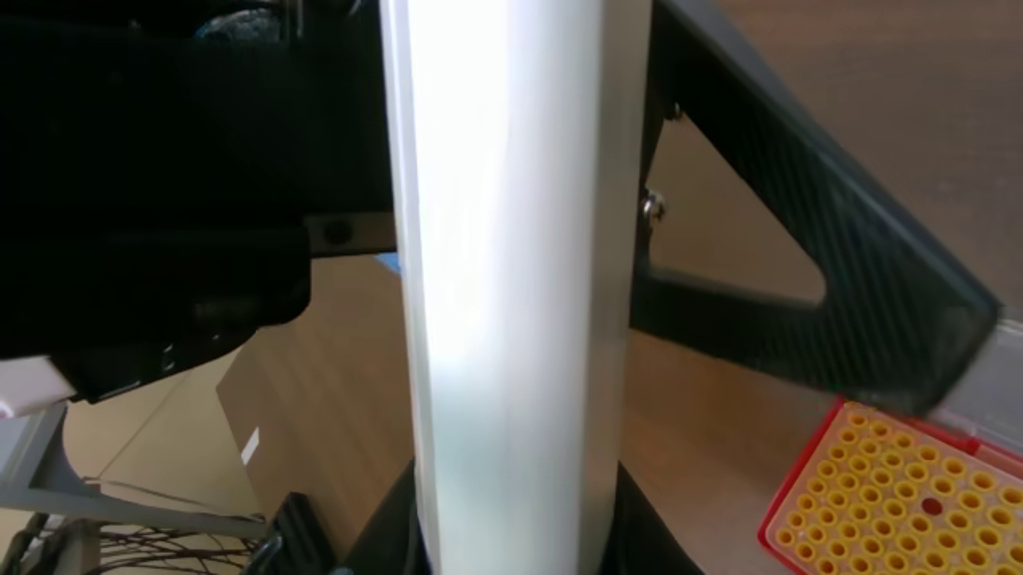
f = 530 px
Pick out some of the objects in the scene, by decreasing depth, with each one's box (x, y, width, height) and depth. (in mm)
clear plastic lid: [929, 311, 94, 144]; 254 mm
red and yellow tray: [758, 402, 265, 173]; 226 mm

